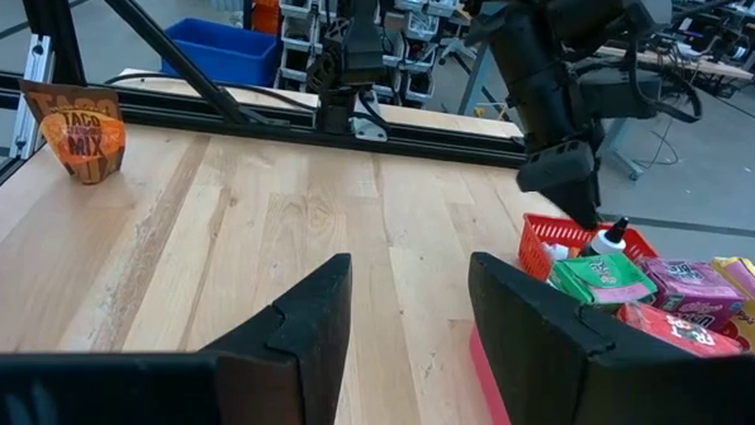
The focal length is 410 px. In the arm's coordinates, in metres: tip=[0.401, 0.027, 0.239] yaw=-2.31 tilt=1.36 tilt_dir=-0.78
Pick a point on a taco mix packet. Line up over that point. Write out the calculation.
Taco mix packet: pixel (76, 112)
Where the gripper would land: below the image
Gap right in the image ~ -0.289 m
Gap up in the image ~ 0.311 m
Image right, in the arm's axes = (cos(yaw), sin(yaw)) = (cos(-2.31), sin(-2.31)) = (-0.674, -0.739)
Image up, in the arm's axes = (-sin(yaw), cos(yaw)) = (0.739, -0.674)
Move = gap right * image right + gap up * image up = -0.289 * (-0.674, -0.739) + 0.311 * (0.739, -0.674) = (0.425, 0.004) m
Goal = tip + move = (0.401, 0.027) + (0.425, 0.004) = (0.826, 0.031) m
Length of the move = sqrt(0.425**2 + 0.004**2) = 0.425 m
Lined up to begin with (within 0.02 m)? 0.425 >= 0.02, so no
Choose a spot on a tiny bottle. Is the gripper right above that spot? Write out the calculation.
Tiny bottle: pixel (608, 242)
Where the gripper would land: below the image
Gap right in the image ~ 0.245 m
Gap up in the image ~ 0.226 m
Image right, in the arm's axes = (cos(yaw), sin(yaw)) = (cos(-2.31), sin(-2.31)) = (-0.674, -0.739)
Image up, in the arm's axes = (-sin(yaw), cos(yaw)) = (0.739, -0.674)
Move = gap right * image right + gap up * image up = 0.245 * (-0.674, -0.739) + 0.226 * (0.739, -0.674) = (0.002, -0.333) m
Goal = tip + move = (0.401, 0.027) + (0.002, -0.333) = (0.403, -0.306) m
Length of the move = sqrt(0.002**2 + (-0.333)**2) = 0.333 m
Lined up (within 0.02 m)? 0.333 >= 0.02, so no
